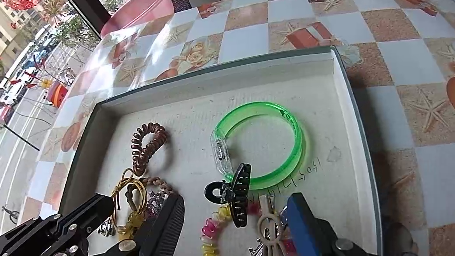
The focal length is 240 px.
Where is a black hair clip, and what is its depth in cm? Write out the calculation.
Position in the image: (233, 193)
Edges: (204, 192), (247, 195)
Size in the image = sqrt((247 - 204)**2 + (195 - 192)**2) = 43 px
True size ~ 3.1 cm
Distance from the camera = focal length * true size / size in the image = 240 * 3.1 / 43 = 17.3 cm
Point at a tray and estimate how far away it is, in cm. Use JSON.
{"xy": [308, 81], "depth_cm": 21.9}
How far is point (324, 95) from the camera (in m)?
0.206
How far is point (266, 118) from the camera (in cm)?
21.3
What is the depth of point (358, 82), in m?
0.201
